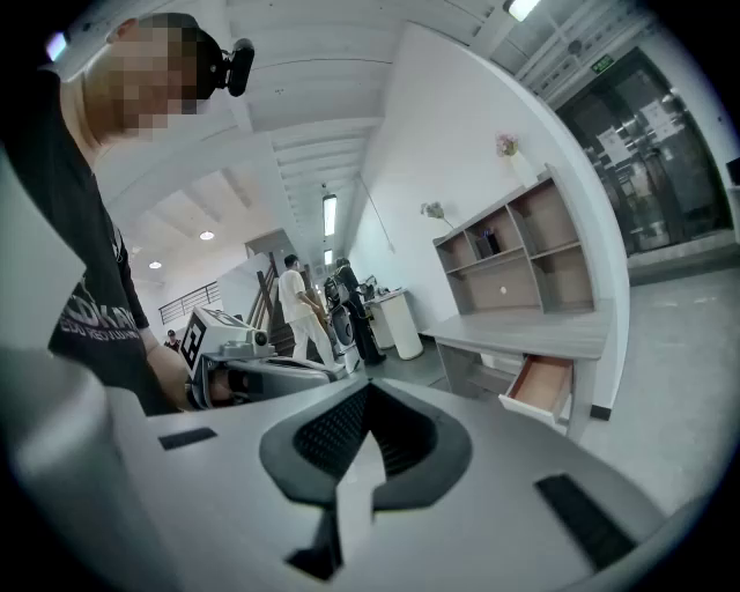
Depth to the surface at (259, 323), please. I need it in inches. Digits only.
130.9
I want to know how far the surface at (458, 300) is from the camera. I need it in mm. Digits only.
1151
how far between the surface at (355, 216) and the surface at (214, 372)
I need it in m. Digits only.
3.281
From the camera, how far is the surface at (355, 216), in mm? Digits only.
3032
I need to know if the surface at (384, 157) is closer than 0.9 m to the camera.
no
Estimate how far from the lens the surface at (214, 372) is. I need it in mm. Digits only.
146
